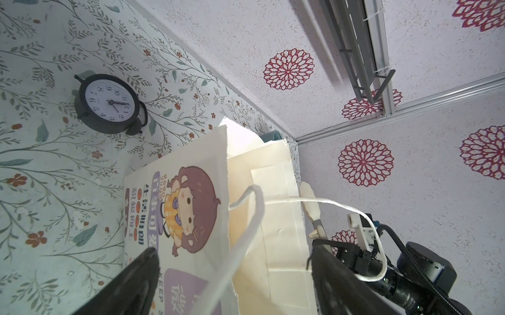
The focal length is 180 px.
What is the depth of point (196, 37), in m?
0.517
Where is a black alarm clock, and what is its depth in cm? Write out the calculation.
Pixel: (107, 104)
Edges: (110, 75), (110, 133)
Size in pixels = 133 - 75 = 58 px
Actual size ≈ 9.4 cm
Depth = focal length · actual size / size in pixels = 180 · 9.4 / 58 = 29.2 cm
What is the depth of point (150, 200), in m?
0.223
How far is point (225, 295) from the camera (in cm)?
12.3
